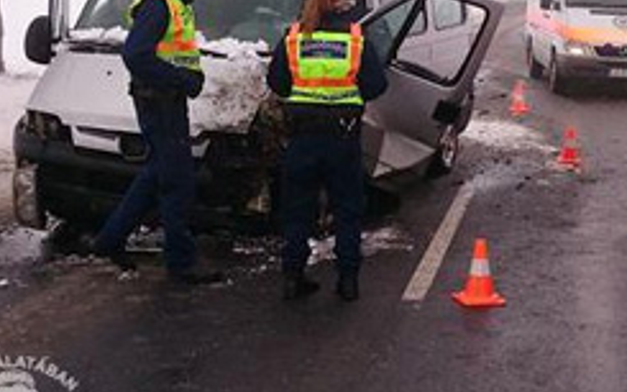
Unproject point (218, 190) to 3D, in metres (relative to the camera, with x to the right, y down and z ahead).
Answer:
(-0.57, -0.04, 6.36)

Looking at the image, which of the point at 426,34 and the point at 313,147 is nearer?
the point at 313,147

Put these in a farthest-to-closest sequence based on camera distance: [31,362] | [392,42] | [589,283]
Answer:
[392,42]
[589,283]
[31,362]

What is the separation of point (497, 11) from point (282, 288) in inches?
106

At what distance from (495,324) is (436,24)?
13.2 feet

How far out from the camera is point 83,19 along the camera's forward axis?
7.80 meters

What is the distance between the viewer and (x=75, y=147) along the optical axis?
267 inches

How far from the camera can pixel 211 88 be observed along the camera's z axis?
652 centimetres

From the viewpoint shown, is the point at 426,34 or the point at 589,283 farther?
the point at 426,34

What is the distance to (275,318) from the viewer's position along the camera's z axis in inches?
224

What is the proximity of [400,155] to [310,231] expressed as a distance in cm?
166

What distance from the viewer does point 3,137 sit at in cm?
1226

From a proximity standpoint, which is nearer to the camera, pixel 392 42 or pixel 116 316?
pixel 116 316

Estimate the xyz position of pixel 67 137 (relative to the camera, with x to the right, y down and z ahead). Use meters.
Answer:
(-1.57, -0.39, 6.85)

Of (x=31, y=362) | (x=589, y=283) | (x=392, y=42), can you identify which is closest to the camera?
(x=31, y=362)

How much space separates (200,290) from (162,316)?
1.56 ft

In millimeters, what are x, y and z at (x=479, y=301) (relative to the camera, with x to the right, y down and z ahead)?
(957, 605, 5760)

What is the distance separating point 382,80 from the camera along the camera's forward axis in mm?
5831

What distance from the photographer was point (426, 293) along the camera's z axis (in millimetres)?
6001

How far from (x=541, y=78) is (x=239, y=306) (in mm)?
12411

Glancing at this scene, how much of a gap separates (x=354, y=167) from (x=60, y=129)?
2137 mm

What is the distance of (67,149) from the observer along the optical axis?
681cm

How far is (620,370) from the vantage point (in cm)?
479
